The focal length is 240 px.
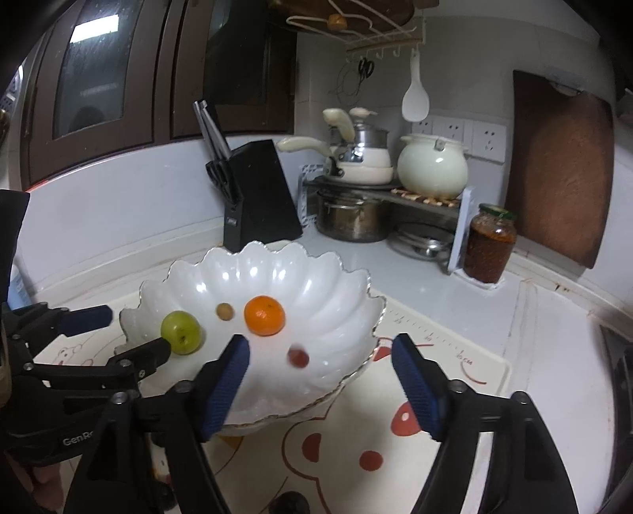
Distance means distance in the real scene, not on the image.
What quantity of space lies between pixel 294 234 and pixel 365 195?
0.184 metres

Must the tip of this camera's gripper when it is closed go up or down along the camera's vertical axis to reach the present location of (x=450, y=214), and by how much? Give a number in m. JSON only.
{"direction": "up", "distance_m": 0.141}

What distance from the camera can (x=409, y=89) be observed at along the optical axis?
1.324ft

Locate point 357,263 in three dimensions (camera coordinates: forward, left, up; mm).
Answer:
(476, -74, 17)

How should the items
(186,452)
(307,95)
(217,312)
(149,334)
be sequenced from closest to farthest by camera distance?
1. (186,452)
2. (149,334)
3. (217,312)
4. (307,95)

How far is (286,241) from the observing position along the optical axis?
0.539 m

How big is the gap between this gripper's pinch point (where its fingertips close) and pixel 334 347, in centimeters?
13.5

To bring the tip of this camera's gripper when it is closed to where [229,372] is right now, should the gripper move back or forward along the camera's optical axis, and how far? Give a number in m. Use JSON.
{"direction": "back", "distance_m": 0.040}

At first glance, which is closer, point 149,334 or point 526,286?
point 149,334

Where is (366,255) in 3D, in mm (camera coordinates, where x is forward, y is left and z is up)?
(511, -100, 36)

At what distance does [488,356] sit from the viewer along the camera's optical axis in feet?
0.802

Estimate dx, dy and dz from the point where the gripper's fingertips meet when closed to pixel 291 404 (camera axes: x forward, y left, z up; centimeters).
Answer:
(6.2, 2.6, -8.0)

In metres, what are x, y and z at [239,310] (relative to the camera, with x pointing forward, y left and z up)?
(0.315, 0.108, -0.052)

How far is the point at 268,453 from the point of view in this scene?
0.158 metres

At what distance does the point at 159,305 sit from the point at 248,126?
1.690ft

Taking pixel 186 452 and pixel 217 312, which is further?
pixel 217 312

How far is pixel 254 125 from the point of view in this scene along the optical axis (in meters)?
0.554

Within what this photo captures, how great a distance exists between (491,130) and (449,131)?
11.2cm

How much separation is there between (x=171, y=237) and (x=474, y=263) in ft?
2.061

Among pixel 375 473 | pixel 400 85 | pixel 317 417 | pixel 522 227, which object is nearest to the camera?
pixel 375 473

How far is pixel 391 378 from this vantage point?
0.233 meters

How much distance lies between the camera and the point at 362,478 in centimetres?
13.8

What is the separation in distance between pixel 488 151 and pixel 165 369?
27.68 inches

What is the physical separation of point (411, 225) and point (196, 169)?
504 mm

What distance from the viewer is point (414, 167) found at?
1.422ft

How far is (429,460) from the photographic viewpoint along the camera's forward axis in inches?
5.70

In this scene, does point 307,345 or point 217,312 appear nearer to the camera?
point 307,345
